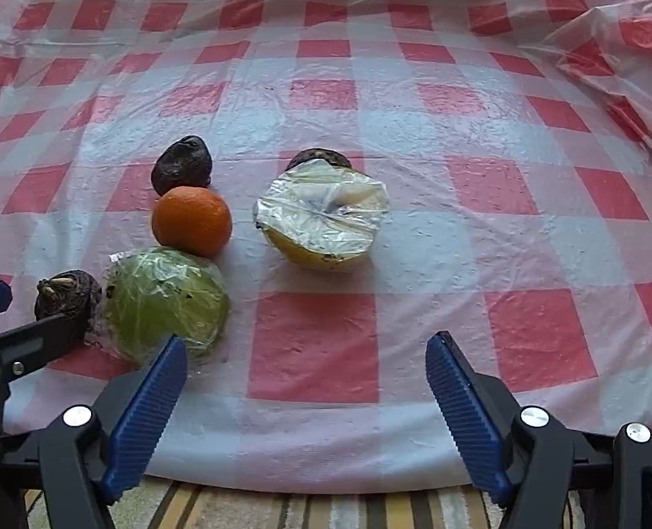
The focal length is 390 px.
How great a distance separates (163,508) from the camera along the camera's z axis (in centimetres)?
12.1

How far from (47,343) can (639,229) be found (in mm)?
354

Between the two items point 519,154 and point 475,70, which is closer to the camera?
point 519,154

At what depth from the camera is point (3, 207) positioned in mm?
228

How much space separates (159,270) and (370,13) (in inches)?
17.77

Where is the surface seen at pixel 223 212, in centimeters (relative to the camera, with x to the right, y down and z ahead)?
(-4.9, -2.5, 18.0)

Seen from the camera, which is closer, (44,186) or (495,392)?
(495,392)

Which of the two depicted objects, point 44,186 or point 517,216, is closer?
point 517,216

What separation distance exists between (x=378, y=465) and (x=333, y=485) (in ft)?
0.06

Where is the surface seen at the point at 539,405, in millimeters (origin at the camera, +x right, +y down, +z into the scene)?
(97, 65, 148)

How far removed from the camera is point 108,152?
25.9 centimetres

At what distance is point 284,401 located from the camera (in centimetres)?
15.4

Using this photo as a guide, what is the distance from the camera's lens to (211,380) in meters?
0.16

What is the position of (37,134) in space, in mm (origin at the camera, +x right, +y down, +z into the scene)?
(-285, -125, 288)

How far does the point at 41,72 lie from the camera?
35.6 centimetres

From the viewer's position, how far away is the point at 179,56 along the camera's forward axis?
1.211 ft

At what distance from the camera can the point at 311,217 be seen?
176 mm

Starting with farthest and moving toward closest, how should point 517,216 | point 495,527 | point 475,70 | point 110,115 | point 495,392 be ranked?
point 475,70 → point 110,115 → point 517,216 → point 495,527 → point 495,392

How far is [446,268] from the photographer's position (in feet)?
0.64

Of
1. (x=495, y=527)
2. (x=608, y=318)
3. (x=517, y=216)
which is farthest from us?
(x=517, y=216)

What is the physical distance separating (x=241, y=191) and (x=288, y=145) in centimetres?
5.2

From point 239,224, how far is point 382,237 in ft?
0.26

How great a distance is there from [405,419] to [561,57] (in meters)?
0.45
